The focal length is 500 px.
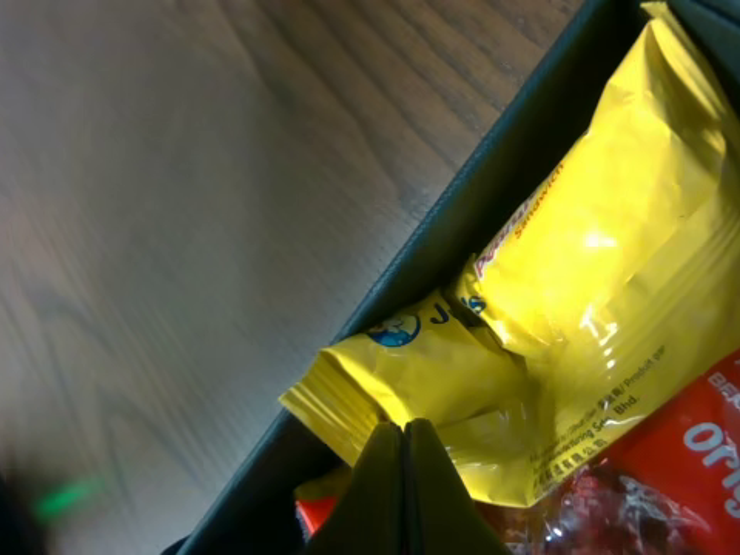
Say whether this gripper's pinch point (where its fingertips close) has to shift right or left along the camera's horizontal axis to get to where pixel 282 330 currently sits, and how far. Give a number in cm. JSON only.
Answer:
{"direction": "left", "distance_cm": 4.3}

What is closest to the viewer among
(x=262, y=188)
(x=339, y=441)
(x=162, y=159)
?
(x=339, y=441)

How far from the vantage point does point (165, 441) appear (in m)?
0.277

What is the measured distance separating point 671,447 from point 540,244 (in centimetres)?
4.7

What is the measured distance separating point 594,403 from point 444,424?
2.9cm

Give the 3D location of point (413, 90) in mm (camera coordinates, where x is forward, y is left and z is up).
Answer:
(180, -16, 68)

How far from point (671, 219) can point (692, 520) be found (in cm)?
5.8

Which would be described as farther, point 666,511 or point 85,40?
point 85,40

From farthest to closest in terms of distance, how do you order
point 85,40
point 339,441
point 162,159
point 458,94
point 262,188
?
point 85,40
point 162,159
point 262,188
point 458,94
point 339,441

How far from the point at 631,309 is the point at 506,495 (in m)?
0.044

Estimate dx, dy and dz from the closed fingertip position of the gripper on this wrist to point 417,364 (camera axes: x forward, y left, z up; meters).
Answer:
(0.004, -0.005, 0.017)

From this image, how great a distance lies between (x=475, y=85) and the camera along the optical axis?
167mm

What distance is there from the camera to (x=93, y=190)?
0.298 metres

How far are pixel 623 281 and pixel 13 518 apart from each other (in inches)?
18.61

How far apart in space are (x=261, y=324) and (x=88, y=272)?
0.471 feet

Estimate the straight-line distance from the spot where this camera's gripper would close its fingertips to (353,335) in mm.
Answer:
26

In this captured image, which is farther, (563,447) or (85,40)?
(85,40)

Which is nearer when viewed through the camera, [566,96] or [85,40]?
[566,96]

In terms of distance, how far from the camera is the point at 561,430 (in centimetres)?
9.2

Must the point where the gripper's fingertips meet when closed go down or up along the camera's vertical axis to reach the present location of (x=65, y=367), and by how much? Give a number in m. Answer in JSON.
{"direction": "down", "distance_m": 0.024}

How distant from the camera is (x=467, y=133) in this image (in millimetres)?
170

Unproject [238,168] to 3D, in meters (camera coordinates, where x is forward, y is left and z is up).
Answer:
(0.231, 0.060, 0.050)

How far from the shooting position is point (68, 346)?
0.326 m

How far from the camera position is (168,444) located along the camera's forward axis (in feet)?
0.903

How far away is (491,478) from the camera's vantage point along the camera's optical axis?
0.097 metres

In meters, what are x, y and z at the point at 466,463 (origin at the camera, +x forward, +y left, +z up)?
(0.097, -0.019, -0.036)

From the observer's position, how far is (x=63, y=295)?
0.325 meters
